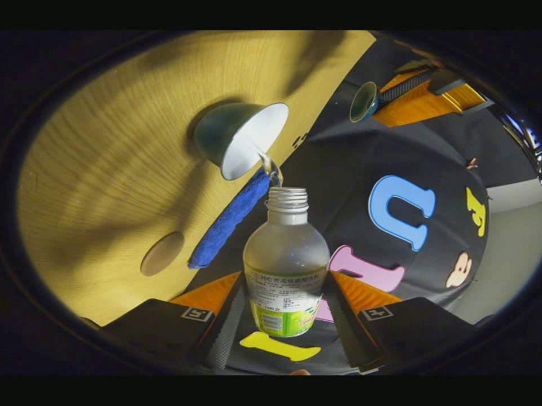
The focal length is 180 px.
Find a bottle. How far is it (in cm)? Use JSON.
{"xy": [285, 250], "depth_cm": 10.4}
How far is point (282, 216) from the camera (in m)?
0.111
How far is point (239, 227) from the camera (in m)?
0.559
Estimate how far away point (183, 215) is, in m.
0.200
